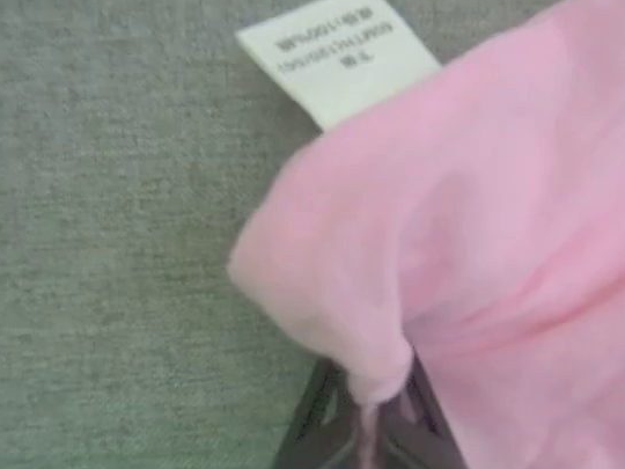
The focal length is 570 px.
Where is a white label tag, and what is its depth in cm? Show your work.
Pixel: (342, 52)
Opposite edges: (313, 2), (367, 108)
Size in pixels = √((367 - 313)² + (108 - 2)²) = 119 px
Actual size ≈ 2.3 cm
Distance = focal length × actual size / size in pixels = 570 × 2.3 / 119 = 11.0 cm
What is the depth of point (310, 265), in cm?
9.5
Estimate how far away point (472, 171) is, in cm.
10.4
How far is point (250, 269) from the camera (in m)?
0.096
